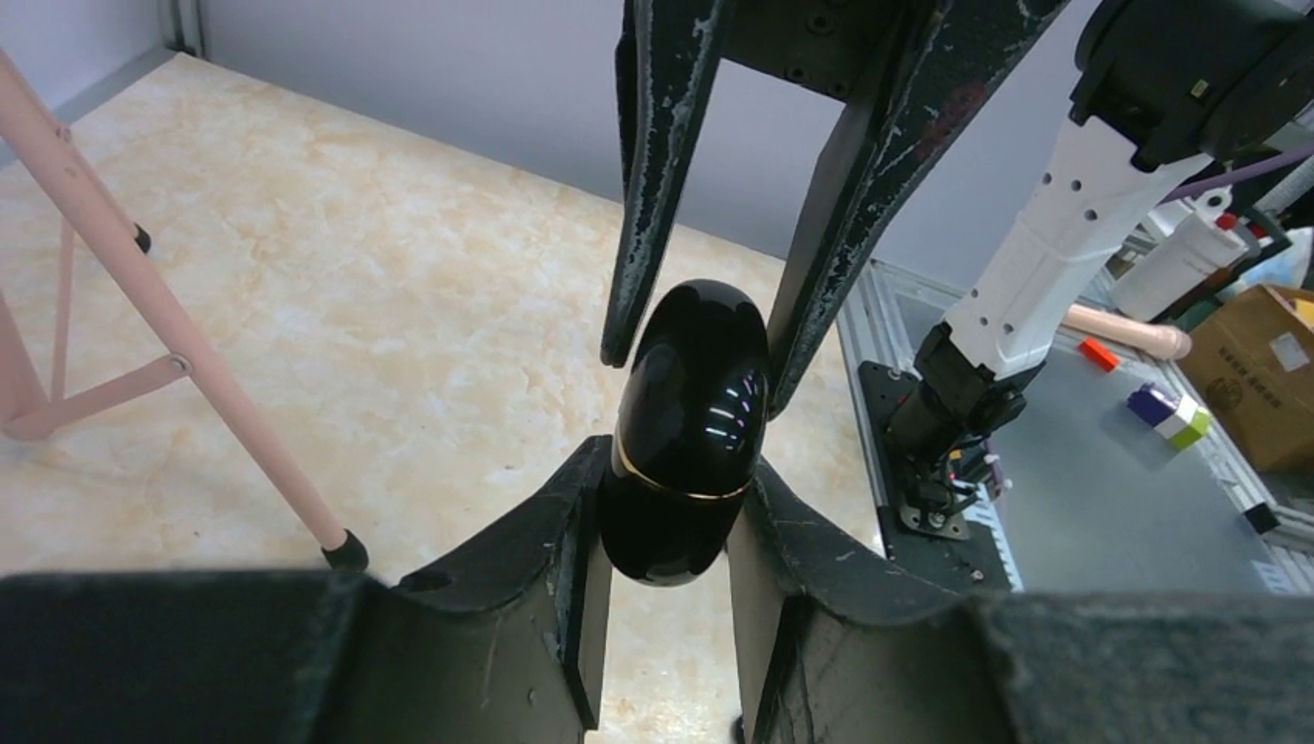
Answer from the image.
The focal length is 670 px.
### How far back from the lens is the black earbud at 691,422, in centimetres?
10.2 centimetres

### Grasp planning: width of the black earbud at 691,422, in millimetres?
23 millimetres

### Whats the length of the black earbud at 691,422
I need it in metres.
0.054 metres

